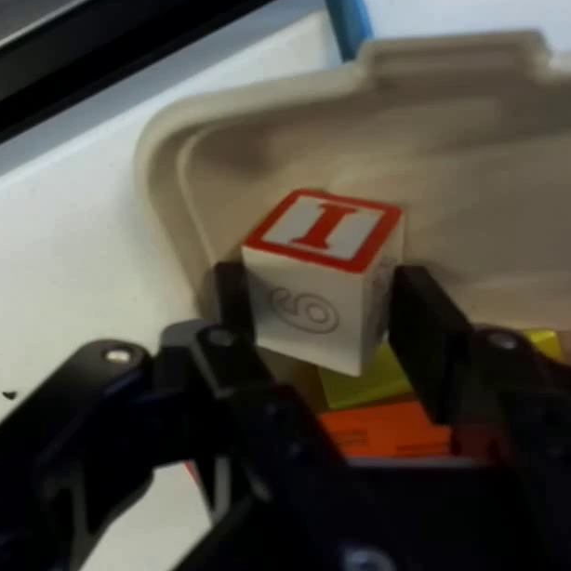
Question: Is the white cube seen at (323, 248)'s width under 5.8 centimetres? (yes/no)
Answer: Yes.

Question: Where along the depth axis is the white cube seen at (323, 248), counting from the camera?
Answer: Roughly 15.4 centimetres from the viewpoint.

